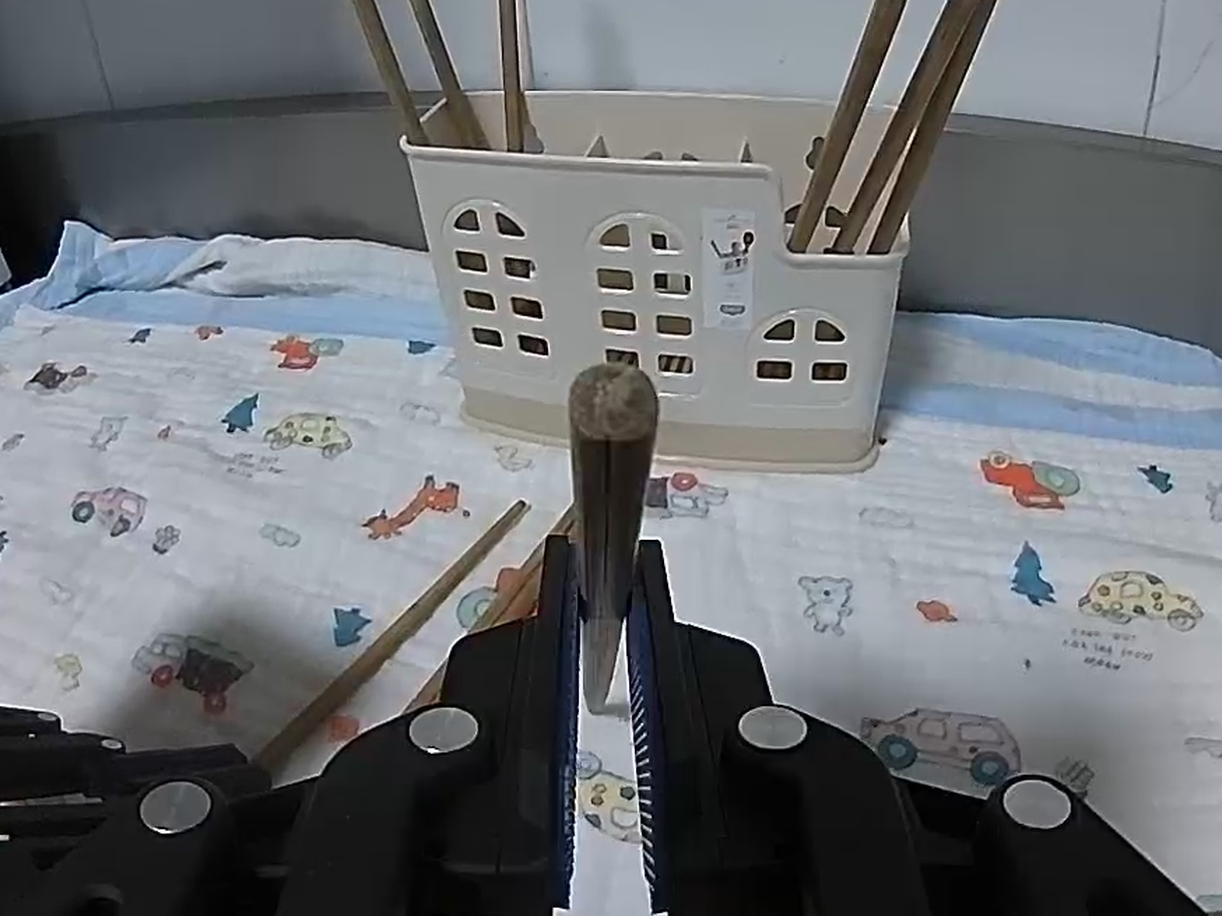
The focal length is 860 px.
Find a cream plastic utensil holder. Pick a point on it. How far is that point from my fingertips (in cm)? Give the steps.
Where the fingertips would meet: pixel (598, 585), depth ≈ 12.9 cm
Cream plastic utensil holder: pixel (635, 239), depth ≈ 31.5 cm
Forward = object depth - fingertip depth = 31.5 - 12.9 = 18.6 cm
Right of the fingertips ≈ 1.5 cm
Down from the fingertips ≈ -7.6 cm
Distance = √(forward² + right² + down²) = √(18.6² + 1.5² + (-7.6)²) = 20.1 cm
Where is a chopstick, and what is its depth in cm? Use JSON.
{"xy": [868, 63], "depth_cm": 21.4}
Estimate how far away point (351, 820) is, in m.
0.066
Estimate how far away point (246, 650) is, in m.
0.304
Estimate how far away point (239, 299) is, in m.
0.516
